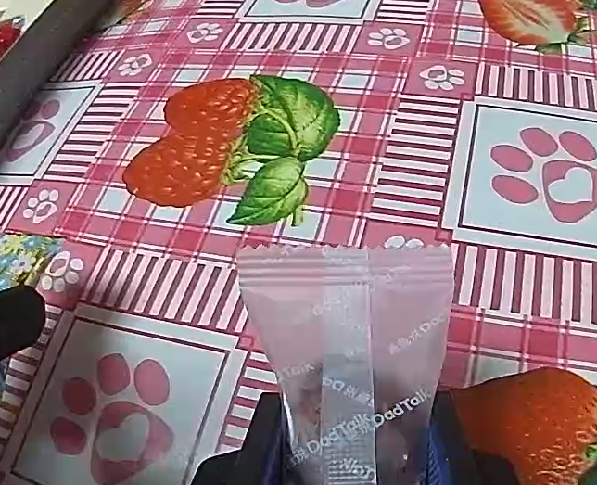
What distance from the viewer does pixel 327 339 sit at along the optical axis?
11.9 centimetres

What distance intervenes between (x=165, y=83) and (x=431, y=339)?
0.663 feet

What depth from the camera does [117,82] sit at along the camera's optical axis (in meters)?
0.277

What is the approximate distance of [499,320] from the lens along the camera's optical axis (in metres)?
0.167

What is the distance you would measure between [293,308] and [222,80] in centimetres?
16.6

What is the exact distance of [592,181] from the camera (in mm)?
190

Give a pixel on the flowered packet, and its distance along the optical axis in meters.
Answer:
[17,263], 0.174 meters

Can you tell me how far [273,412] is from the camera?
111 millimetres

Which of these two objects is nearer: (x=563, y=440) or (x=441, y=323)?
(x=441, y=323)

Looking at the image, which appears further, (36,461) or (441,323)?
(36,461)

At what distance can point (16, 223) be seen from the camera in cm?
23.1

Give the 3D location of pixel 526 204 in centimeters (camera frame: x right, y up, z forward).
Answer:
(7.9, 1.4, 18.9)

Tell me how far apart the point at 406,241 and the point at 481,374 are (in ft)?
0.175

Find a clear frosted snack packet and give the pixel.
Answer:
(351, 369)

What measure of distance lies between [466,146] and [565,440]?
0.115 meters

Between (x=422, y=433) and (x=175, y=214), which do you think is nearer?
(x=422, y=433)

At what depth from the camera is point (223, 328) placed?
0.184 m

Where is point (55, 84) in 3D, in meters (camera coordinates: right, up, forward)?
(-0.138, 0.088, 0.293)

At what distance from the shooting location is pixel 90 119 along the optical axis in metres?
0.263
